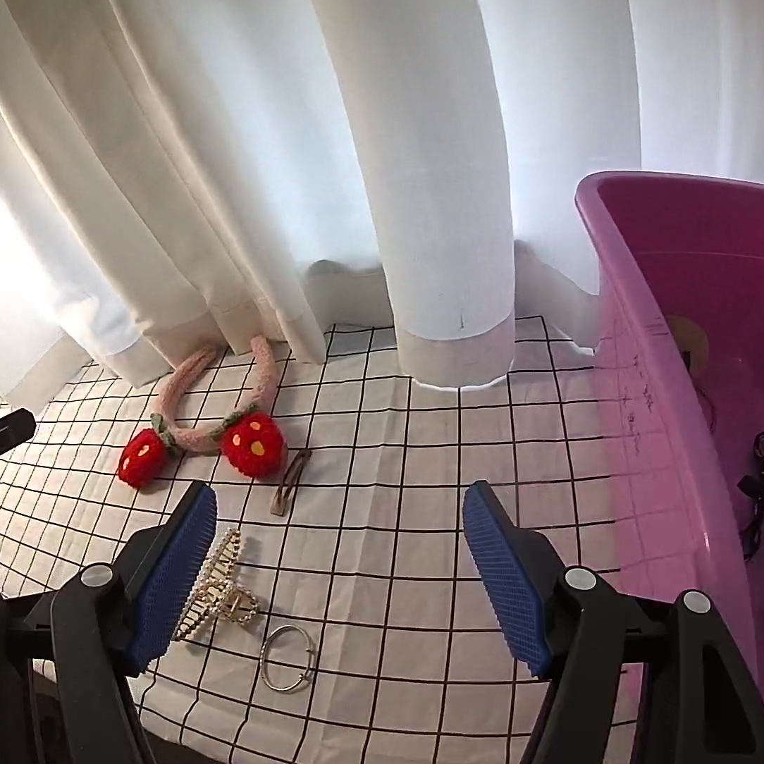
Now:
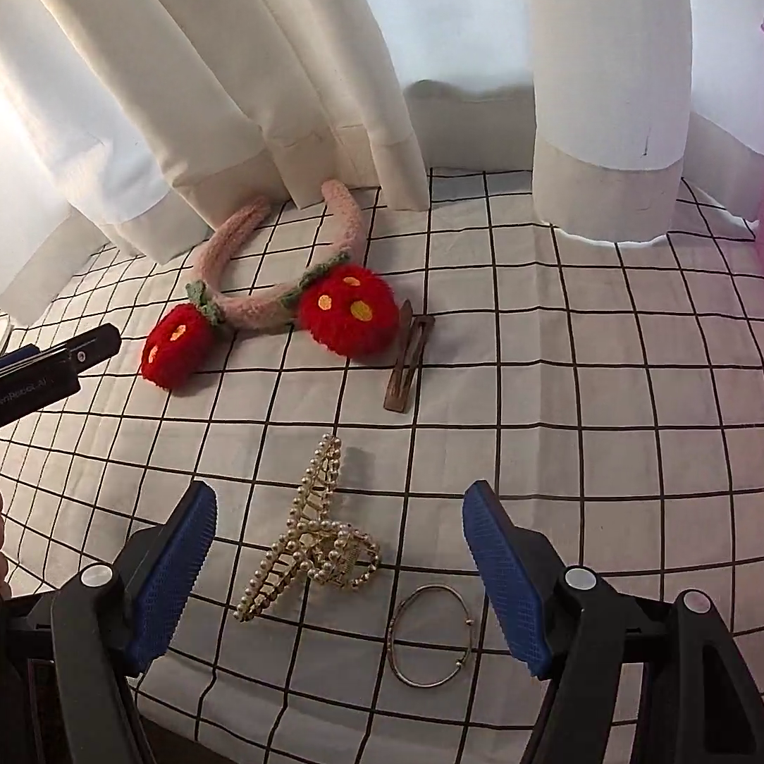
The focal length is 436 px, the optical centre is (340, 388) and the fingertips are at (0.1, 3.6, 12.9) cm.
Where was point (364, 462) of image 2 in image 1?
[254, 547]
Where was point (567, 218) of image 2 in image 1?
[417, 372]
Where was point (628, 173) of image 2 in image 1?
[452, 341]
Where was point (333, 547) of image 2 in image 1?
[230, 598]
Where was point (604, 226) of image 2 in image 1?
[445, 378]
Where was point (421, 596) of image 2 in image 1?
[282, 632]
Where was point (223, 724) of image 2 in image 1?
[156, 710]
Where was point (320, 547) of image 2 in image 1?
[222, 597]
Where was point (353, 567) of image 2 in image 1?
[241, 611]
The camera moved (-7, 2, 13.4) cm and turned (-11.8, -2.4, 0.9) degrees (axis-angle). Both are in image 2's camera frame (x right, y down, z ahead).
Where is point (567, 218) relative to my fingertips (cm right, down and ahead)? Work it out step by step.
In image 1: (417, 372)
Lens distortion: too large to triangulate
Depth by eye: about 25.8 cm
Right of the camera: about 15.9 cm
Down from the camera: about -11.9 cm
Offset = (right, down, depth) - fingertips = (15.9, -11.9, 25.8) - (0.1, 3.6, 12.9) = (15.8, -15.5, 12.9) cm
Between the fingers? no
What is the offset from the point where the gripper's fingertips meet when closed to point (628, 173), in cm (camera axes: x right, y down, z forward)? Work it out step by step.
In image 1: (452, 341)
Lens distortion: too large to triangulate
Depth by eye: about 19.8 cm
Right of the camera: about 17.6 cm
Down from the camera: about -13.1 cm
Offset = (right, down, depth) - fingertips = (17.6, -13.1, 19.8) - (0.1, 3.6, 12.9) = (17.5, -16.7, 6.9) cm
Between the fingers? no
